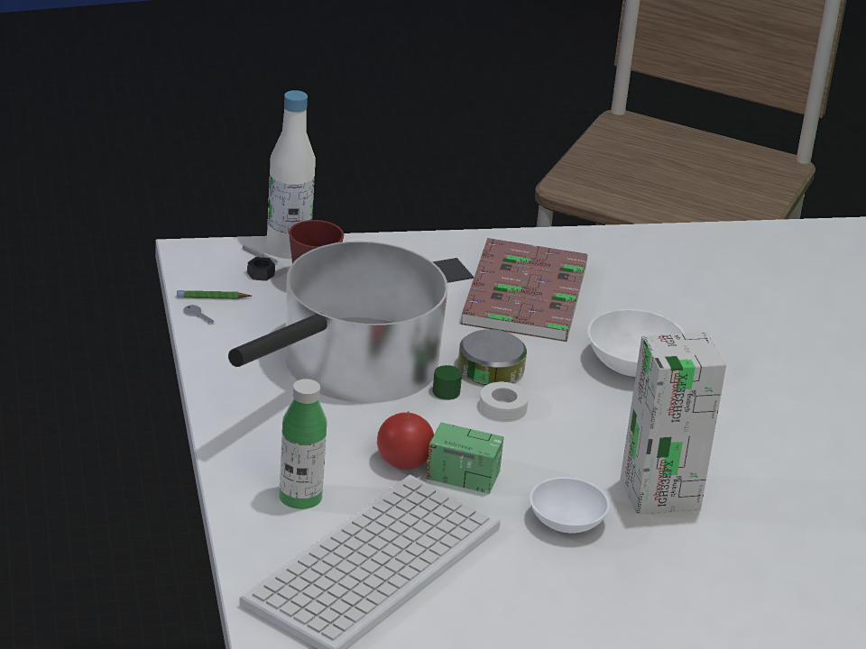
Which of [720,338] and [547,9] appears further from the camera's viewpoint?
[547,9]

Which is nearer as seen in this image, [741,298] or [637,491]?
[637,491]

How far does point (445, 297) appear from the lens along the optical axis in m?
2.720

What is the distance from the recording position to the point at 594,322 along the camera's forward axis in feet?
9.302

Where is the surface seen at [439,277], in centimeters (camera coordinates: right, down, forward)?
(0.8, -5.9, 277.2)

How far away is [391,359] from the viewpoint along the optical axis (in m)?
2.687

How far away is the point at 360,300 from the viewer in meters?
2.861

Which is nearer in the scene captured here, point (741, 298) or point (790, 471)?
point (790, 471)

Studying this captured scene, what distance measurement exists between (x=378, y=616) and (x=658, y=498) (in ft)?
1.291

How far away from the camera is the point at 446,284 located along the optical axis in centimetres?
274.5

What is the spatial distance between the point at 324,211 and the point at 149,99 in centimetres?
65.3

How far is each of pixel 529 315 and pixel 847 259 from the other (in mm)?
517

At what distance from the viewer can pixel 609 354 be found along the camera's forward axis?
2.770 meters

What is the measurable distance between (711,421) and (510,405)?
292 mm

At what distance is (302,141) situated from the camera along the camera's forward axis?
2917 mm

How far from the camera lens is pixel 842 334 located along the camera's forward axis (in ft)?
9.638

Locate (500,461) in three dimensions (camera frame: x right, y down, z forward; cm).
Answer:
(7.9, 16.2, 260.0)
